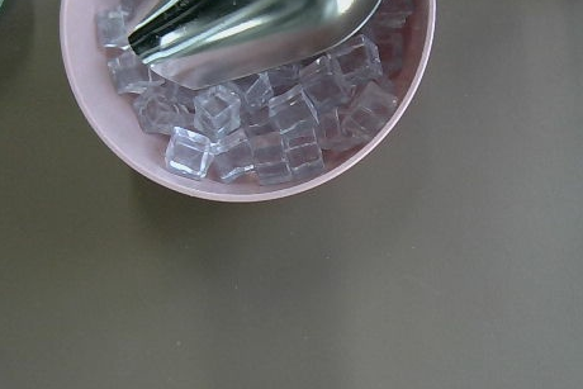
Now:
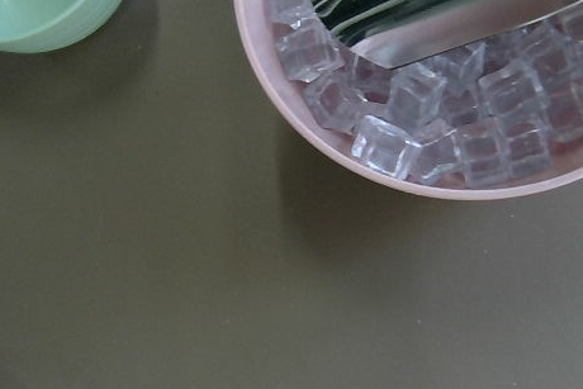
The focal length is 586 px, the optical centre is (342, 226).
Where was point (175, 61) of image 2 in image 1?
[48, 61]
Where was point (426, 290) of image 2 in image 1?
[244, 262]
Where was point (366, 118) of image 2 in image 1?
[174, 128]
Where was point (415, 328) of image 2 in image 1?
[233, 292]
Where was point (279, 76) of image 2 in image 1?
[106, 91]
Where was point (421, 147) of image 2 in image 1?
[222, 152]
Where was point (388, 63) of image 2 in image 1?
[192, 85]
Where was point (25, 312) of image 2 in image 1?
out of view
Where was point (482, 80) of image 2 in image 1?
[271, 100]
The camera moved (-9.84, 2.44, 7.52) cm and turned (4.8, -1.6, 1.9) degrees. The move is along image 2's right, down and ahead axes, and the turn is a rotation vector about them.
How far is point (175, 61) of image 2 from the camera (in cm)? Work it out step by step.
In image 1: (48, 61)
Lens distortion: small
Without the rotation = (48, 61) rotated by (-4.8, 1.6, -1.9) degrees = (69, 124)
Shift in x = 69 - 175 = -106 px
Pixels from centre = 69 - 342 = -273 px
Depth = (focal length * move right - pixels from centre * move ahead) / shift = (586 * (-9.84) - (-273) * 7.52) / (-106) = (-5766.24 - (-2052.96)) / (-106) = -3713.28 / (-106) = 35.0 cm
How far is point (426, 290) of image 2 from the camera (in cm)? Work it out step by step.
In image 1: (244, 262)
Lens distortion: small
Without the rotation = (244, 262) rotated by (-4.8, 1.6, -1.9) degrees = (262, 314)
Shift in x = 262 - 426 = -164 px
Pixels from centre = 262 - 342 = -80 px
Depth = (focal length * move right - pixels from centre * move ahead) / shift = (586 * (-9.84) - (-80) * 7.52) / (-164) = (-5766.24 - (-601.6)) / (-164) = -5164.64 / (-164) = 31.5 cm
